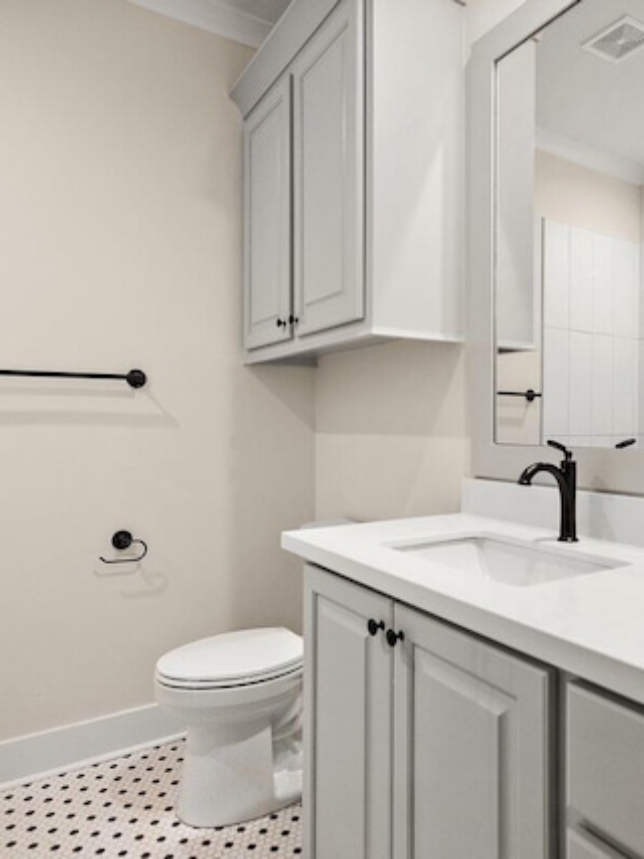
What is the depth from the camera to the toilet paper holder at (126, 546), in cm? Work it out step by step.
Opposite edges: (99, 557), (145, 557)
Real size across the line of sight ~ 15.9 cm
Size in the image = 145 - 99 = 46 px
Focal length ~ 620 px
Depth = focal length * real size / size in the image = 620 * 15.9 / 46 = 214.3 cm
